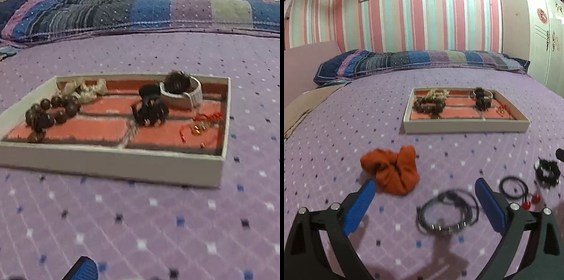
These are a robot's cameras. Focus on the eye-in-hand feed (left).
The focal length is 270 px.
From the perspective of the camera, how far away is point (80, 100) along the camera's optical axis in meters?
0.45

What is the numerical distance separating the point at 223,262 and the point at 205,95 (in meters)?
0.32

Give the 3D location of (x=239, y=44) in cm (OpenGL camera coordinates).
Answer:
(30.2, 31.8, -80.6)

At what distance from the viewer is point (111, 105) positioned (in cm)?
44.7

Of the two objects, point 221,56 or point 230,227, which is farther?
point 221,56

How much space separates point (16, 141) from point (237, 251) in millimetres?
337

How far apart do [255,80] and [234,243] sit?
404 mm

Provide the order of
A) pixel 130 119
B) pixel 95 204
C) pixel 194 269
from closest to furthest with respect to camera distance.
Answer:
pixel 194 269
pixel 95 204
pixel 130 119

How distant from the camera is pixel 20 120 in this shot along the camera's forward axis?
435 mm

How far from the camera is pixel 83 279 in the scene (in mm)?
98

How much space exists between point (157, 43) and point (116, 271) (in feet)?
2.59

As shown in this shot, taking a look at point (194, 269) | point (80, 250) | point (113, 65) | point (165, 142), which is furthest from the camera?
point (113, 65)

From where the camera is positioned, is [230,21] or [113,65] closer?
[113,65]

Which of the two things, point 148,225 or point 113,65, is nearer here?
point 148,225

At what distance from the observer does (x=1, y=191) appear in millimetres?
284

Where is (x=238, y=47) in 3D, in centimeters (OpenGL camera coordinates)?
(28.4, 29.4, -77.0)

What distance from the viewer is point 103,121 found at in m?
0.40

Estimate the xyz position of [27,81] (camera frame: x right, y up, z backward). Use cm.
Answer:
(-29.4, 15.5, -65.4)

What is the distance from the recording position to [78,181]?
0.28m

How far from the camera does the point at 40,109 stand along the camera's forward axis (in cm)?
44.9

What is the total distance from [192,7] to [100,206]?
3.313ft

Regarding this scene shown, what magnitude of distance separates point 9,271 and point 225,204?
200 millimetres

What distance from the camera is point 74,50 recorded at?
90.0cm
